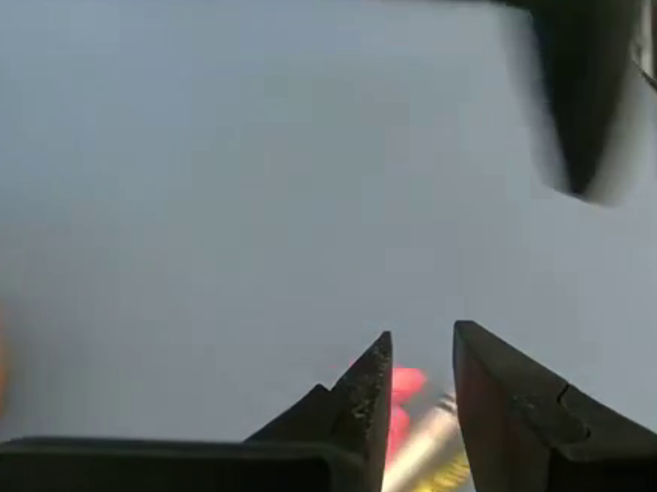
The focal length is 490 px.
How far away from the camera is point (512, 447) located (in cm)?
6.6

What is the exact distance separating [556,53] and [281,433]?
0.253 feet

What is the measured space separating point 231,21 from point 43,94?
0.422 ft

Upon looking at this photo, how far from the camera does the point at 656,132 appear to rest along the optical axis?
32.2 centimetres

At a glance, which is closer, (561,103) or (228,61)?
(561,103)

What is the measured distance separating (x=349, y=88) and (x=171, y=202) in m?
0.137

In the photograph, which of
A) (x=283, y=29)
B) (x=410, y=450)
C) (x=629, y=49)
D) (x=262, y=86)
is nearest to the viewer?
(x=629, y=49)

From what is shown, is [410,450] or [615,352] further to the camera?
[615,352]

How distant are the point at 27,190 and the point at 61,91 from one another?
0.238ft

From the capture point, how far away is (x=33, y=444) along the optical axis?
0.120 ft

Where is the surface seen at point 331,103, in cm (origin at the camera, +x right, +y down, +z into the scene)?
(0.2, -8.3, 28.7)

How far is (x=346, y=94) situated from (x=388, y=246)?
0.386 ft

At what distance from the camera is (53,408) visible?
160mm

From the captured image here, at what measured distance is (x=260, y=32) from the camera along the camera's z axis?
0.326 metres

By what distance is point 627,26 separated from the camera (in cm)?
7.5

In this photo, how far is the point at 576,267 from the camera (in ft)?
0.751

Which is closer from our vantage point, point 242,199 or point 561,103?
point 561,103

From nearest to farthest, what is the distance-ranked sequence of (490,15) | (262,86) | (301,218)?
(301,218)
(262,86)
(490,15)

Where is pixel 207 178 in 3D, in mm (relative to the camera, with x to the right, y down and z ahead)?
(-56, -31, 235)

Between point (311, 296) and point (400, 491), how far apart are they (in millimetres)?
81

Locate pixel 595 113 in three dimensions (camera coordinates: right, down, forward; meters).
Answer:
(0.046, -0.023, 0.081)

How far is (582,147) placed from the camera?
84 mm

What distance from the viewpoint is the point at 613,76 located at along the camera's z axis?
78 mm
